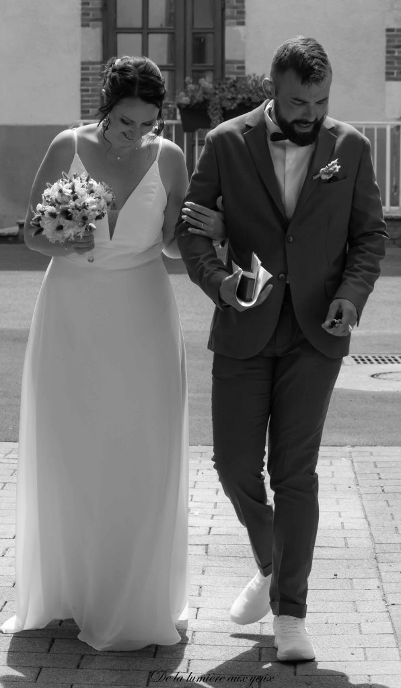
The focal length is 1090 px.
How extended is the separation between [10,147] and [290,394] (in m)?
14.6

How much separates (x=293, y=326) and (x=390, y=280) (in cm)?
989

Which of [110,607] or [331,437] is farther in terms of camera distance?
[331,437]

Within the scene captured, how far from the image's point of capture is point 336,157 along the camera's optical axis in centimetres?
372

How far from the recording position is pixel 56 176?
4027 millimetres

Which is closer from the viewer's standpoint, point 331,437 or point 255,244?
point 255,244

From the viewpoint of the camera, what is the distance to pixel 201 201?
12.6 ft

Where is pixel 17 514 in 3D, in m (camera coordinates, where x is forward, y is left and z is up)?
(4.04, 0.67, -0.63)

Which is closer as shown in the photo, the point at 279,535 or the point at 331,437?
the point at 279,535

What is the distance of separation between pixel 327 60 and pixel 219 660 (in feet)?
6.68

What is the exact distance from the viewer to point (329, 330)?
3.64 metres

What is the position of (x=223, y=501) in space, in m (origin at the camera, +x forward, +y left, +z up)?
(5.62, -0.12, -0.81)

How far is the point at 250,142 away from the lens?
3758 mm

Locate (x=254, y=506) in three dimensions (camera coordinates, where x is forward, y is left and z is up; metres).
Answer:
(3.85, -0.19, -0.58)

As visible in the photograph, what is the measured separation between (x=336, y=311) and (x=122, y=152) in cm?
104

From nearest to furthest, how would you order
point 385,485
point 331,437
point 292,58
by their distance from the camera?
point 292,58 < point 385,485 < point 331,437

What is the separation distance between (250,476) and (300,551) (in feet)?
1.01

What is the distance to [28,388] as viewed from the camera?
4.05 m

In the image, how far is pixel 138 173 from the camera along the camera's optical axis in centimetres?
407

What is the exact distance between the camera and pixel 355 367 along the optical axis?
9203 millimetres

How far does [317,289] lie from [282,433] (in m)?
0.51

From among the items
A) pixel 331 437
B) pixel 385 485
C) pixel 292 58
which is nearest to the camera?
pixel 292 58

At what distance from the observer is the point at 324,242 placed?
3.75 metres
